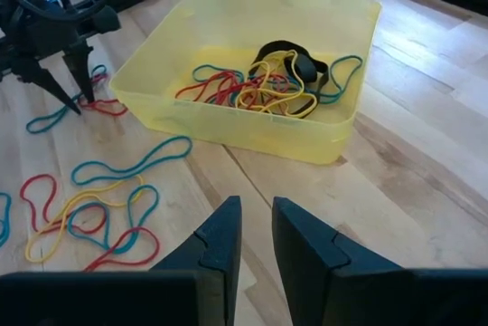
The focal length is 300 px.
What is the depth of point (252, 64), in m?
0.367
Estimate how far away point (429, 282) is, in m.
0.035
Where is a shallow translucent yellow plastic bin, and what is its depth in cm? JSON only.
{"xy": [213, 32], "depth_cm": 42.1}
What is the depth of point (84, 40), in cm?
35.2
